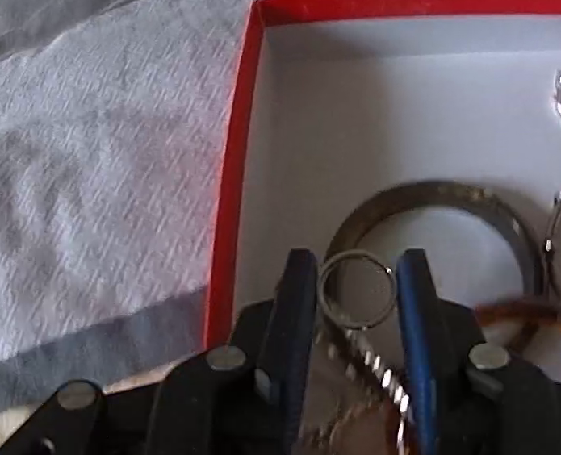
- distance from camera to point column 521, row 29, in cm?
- 18.7 centimetres
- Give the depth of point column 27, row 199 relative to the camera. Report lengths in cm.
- 20.0 centimetres
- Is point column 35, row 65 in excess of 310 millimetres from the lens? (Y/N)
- N
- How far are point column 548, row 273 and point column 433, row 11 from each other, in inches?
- 4.6 inches
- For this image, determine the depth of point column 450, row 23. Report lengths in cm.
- 19.0 centimetres
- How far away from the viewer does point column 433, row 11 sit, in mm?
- 186 millimetres
